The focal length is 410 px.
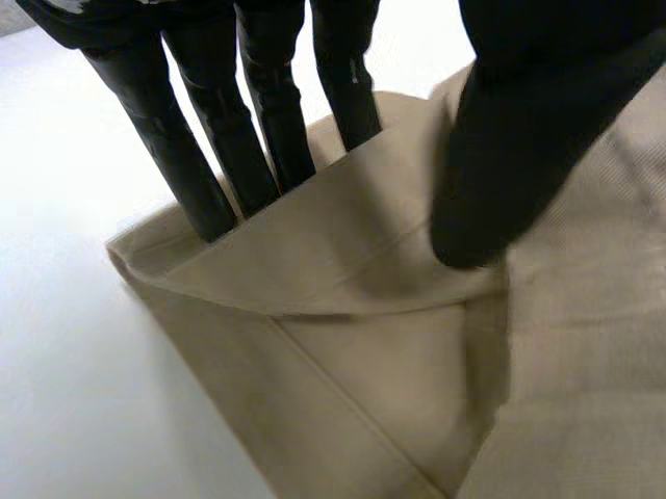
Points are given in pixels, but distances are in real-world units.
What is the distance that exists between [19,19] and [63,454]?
572mm

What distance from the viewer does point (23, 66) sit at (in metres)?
0.433

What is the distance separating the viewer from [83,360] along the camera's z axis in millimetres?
192

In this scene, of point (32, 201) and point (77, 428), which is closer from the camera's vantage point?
point (77, 428)

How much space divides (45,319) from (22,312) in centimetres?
1.5

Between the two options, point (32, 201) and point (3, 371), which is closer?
point (3, 371)

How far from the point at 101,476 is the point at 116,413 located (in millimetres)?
25

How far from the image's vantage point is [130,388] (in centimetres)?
18.3

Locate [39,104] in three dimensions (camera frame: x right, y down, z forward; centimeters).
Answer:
(-26.7, -13.5, 36.7)

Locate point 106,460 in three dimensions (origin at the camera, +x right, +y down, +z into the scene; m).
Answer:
(-0.092, 0.084, 0.164)

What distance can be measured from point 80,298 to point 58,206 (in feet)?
0.286

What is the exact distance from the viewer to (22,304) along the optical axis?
21.3cm

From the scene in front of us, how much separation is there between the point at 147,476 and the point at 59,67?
0.440 m

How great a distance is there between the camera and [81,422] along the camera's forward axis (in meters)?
0.174

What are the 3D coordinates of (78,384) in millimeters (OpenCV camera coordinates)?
(-116, 60, 185)

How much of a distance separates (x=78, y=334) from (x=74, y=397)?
0.109 feet

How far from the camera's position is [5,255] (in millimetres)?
237

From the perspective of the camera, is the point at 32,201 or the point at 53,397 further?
the point at 32,201

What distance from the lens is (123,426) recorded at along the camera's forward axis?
6.78 inches

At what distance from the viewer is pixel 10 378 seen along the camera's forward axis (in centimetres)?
18.7

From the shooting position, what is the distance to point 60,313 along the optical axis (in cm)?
20.9
